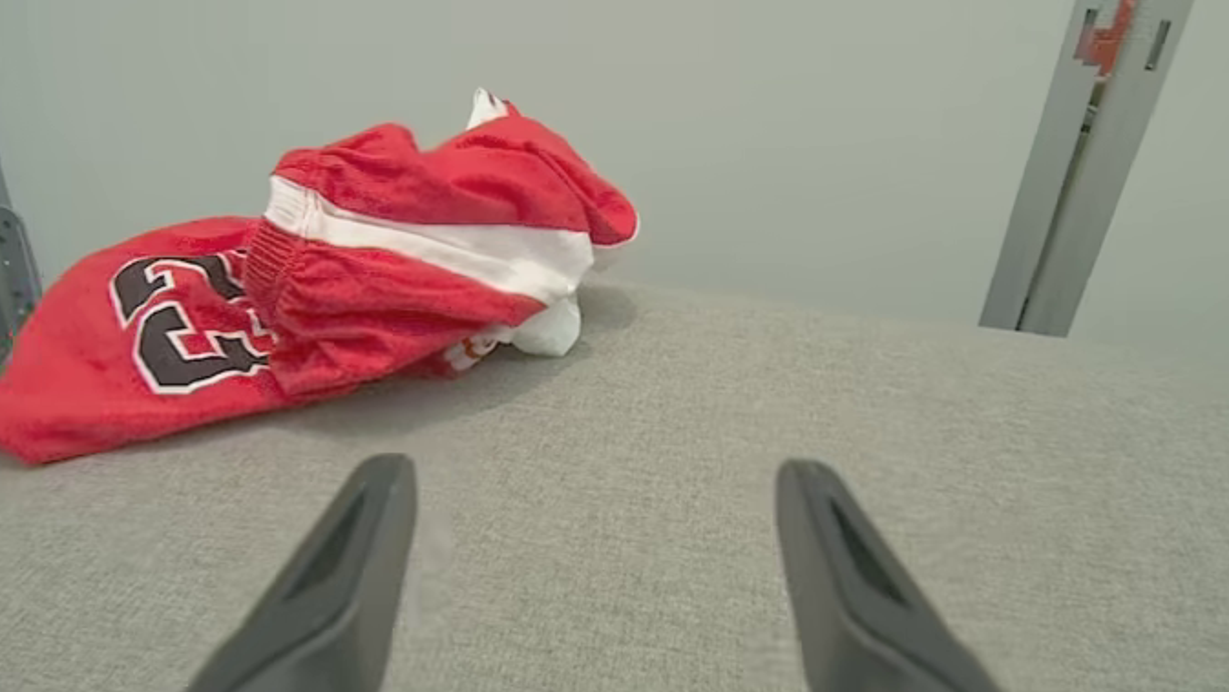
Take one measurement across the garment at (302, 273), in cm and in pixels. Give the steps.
Real span ≈ 27.9 cm
Edges: (19, 337), (629, 201)
Apparent span = √((629 - 19)² + (337 - 201)²) = 625 px
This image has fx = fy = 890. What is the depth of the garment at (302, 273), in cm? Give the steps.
Distance = focal length · real span / apparent span = 890 · 27.9 / 625 = 39.7 cm
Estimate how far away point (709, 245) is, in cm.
78.8
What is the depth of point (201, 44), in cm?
79.3
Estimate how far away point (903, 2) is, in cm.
66.2
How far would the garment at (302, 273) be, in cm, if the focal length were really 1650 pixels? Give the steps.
Distance = focal length · real span / apparent span = 1650 · 27.9 / 625 = 73.7 cm
